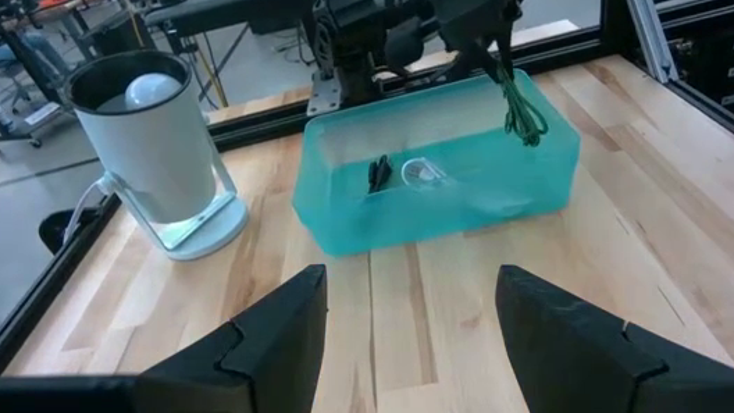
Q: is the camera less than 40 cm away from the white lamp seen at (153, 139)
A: Nope
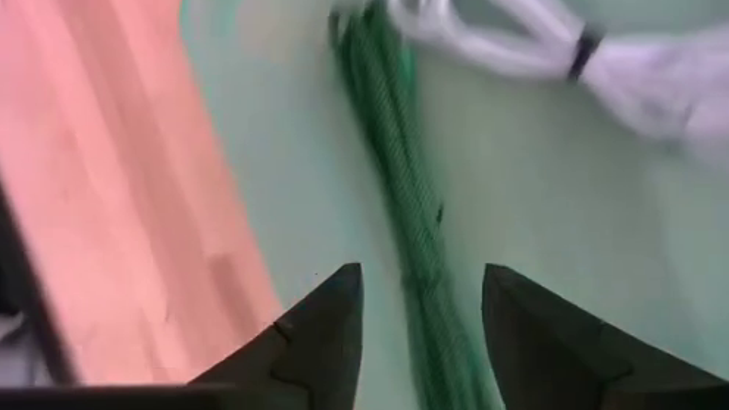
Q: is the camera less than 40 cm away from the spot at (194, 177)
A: Yep
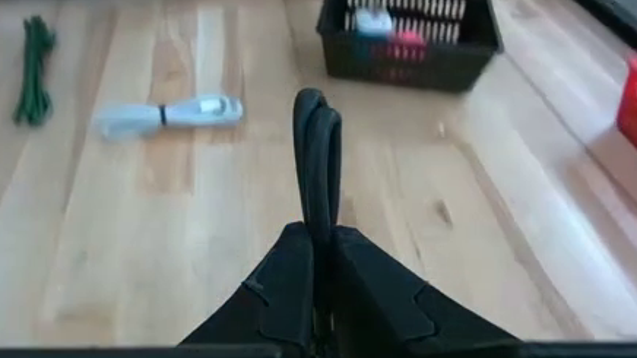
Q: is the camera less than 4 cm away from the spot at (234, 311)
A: Nope
